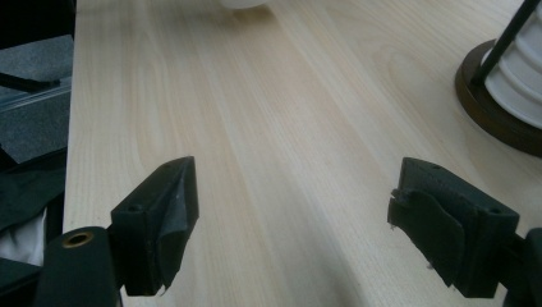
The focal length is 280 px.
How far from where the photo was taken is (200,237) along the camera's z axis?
0.155 meters

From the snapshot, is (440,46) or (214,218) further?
(440,46)

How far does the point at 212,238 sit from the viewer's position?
0.154 meters

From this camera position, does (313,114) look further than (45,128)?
No

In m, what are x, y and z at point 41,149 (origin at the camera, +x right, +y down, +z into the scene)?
(-0.787, -0.015, 0.948)

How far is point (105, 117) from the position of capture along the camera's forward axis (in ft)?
0.681

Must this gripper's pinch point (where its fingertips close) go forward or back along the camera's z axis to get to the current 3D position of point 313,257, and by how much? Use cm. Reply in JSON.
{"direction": "forward", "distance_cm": 3.2}

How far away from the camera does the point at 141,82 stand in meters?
0.227

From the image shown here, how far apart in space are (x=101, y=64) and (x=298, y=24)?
0.181 meters

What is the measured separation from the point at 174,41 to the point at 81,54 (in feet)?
0.281

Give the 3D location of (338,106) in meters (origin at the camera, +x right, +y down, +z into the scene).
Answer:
(0.049, -0.034, 0.201)

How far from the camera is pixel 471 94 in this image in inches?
7.23

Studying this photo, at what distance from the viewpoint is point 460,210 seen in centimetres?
6.9

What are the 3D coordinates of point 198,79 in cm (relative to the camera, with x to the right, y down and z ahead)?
(-5.8, -6.0, 22.6)

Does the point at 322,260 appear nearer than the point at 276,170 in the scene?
Yes

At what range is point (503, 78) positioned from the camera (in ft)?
0.550

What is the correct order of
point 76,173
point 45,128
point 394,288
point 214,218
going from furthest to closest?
1. point 45,128
2. point 76,173
3. point 214,218
4. point 394,288

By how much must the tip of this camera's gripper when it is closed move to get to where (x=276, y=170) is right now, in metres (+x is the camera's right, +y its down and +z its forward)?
(-0.005, 0.004, 0.063)

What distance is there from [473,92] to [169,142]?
8.17 inches

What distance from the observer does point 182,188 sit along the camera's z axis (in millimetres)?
83

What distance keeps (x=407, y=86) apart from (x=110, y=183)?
21.8 cm

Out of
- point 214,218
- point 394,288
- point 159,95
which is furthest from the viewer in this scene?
point 159,95

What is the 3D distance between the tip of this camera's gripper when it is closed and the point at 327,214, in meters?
0.058

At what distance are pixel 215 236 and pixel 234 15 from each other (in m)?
0.219

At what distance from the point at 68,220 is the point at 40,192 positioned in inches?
6.06

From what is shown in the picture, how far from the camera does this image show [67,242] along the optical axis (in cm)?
6.1

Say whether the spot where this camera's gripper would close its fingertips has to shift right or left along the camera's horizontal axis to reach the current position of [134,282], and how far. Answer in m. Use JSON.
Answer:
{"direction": "left", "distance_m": 0.042}
